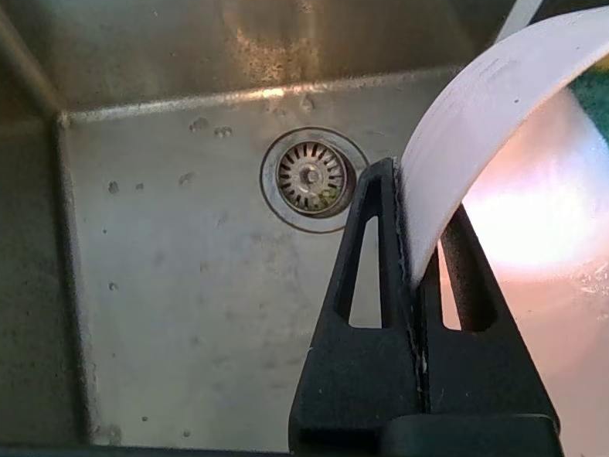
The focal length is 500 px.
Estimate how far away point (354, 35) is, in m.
0.487
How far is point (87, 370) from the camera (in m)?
0.428
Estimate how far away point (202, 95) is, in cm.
51.3
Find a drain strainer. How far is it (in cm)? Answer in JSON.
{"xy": [315, 162], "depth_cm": 53.5}
